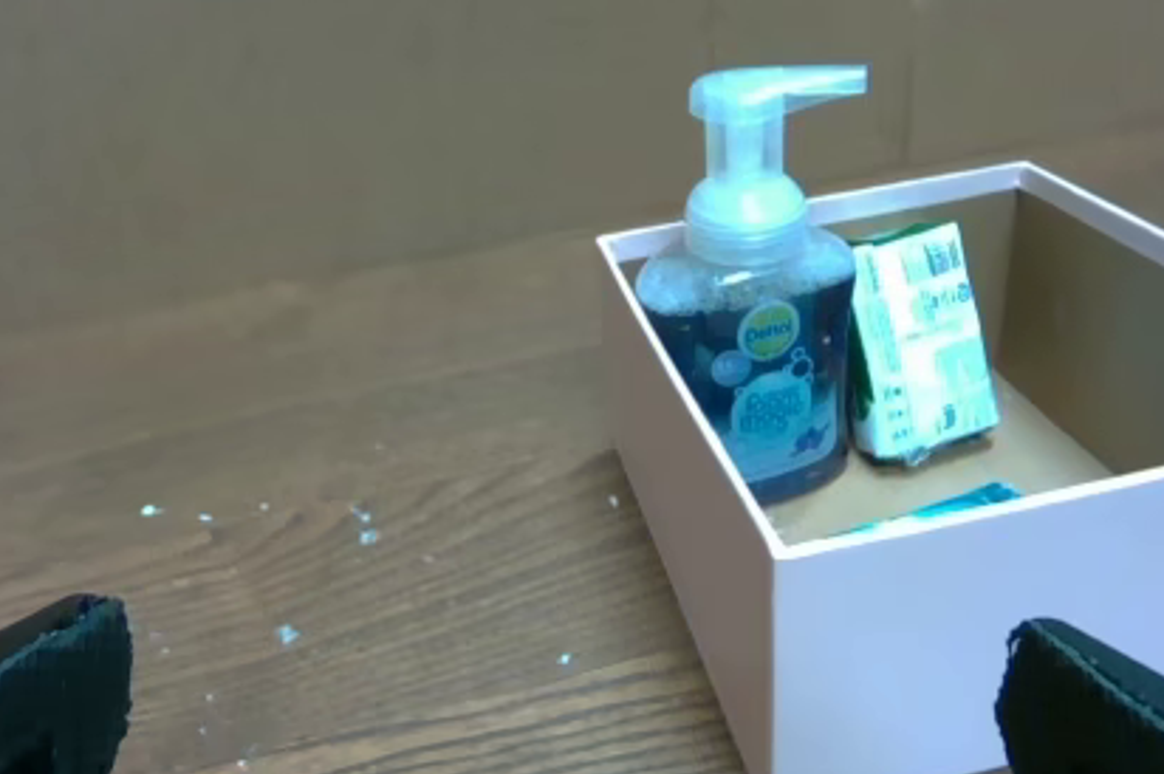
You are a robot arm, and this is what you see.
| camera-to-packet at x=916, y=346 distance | 0.362 m. |
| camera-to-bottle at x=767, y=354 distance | 0.326 m. |
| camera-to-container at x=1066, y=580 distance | 0.219 m. |
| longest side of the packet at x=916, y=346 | 0.091 m. |
